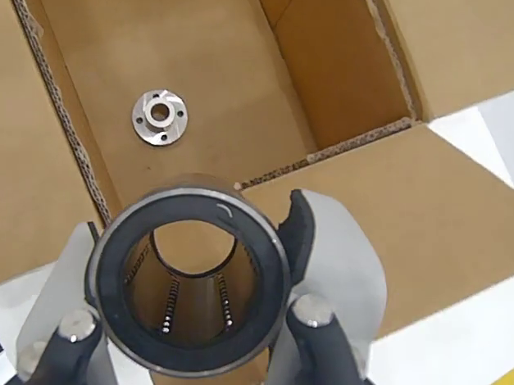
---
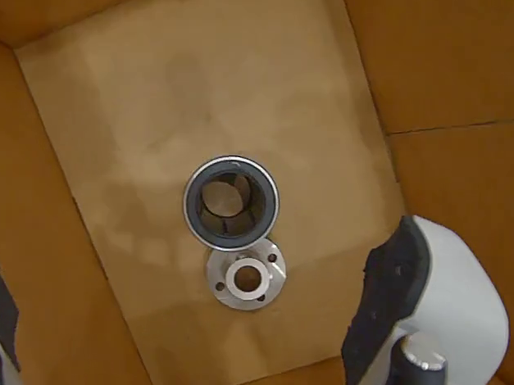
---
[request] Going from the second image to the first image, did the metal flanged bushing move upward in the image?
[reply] yes
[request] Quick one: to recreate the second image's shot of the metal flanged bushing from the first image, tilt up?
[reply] yes
